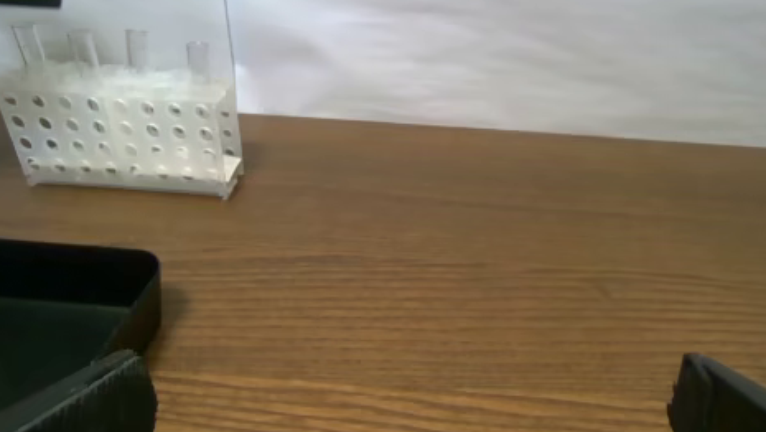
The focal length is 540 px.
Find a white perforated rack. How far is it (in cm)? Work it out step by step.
Pixel: (114, 126)
Edges: (1, 114), (238, 130)
Apparent size = √((238 - 1)² + (130 - 114)²) = 238 px
Actual size ≈ 18.5 cm
Distance from the camera = focal length × actual size / apparent size = 540 × 18.5 / 238 = 42.0 cm
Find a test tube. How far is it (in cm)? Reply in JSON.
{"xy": [137, 37], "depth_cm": 57.3}
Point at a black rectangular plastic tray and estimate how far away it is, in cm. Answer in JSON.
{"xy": [9, 309], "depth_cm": 33.2}
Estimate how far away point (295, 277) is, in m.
0.382
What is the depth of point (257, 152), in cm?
54.1
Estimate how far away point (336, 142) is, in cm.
57.0
